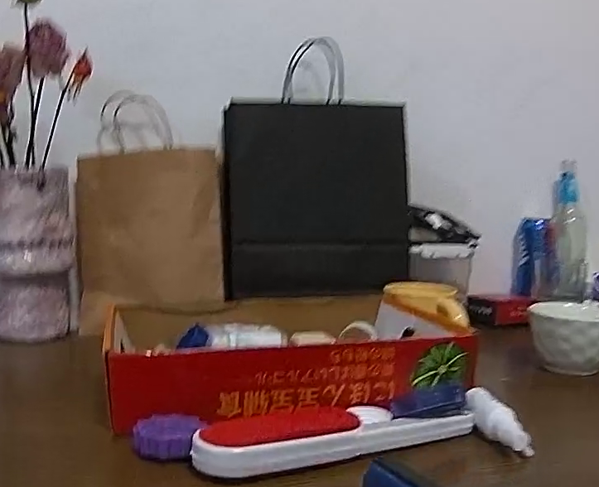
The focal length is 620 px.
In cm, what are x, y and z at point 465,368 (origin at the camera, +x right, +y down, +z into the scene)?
(15.4, 10.9, 54.3)

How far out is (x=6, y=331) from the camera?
78.2cm

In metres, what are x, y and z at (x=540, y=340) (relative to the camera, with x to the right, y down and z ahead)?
(0.289, 0.106, 0.687)

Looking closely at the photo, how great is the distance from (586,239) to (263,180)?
1.967 feet

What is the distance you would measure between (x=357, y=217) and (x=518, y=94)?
41.8 cm

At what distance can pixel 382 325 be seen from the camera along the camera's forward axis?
73.9 centimetres

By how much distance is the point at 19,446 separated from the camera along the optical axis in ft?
1.41

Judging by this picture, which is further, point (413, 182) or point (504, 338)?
point (413, 182)

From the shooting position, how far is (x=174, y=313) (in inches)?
27.63

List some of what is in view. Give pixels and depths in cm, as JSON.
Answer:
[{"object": "purple round lid", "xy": [162, 437], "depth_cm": 41.7}, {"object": "red open box", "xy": [287, 388], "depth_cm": 49.5}, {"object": "brown bag", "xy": [150, 230], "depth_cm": 85.1}, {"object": "black bag", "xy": [316, 197], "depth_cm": 84.9}, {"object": "small white bottle", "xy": [498, 417], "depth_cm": 46.2}]

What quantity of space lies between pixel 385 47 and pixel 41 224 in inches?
23.67

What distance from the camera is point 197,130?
36.22 inches

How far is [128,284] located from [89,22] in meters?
0.41

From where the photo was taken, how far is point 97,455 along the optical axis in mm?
424

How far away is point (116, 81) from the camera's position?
891 millimetres

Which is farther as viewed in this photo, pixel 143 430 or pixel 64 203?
pixel 64 203

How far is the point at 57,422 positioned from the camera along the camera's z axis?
487mm

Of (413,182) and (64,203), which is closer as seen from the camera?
(64,203)
